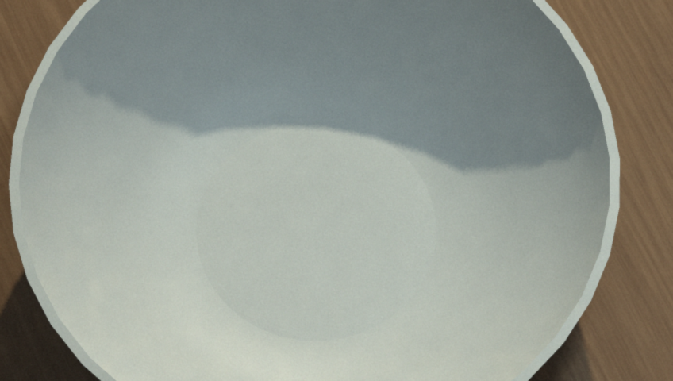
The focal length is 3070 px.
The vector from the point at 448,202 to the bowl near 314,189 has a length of 42 mm.
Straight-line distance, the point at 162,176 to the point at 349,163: 59 mm.
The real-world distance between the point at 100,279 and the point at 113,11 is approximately 84 mm.
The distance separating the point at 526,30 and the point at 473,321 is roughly 92 mm.
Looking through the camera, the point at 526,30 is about 949 mm away.
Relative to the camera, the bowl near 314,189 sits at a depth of 962 mm.
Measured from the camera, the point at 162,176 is 962 mm away.
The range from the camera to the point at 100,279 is 934 mm.
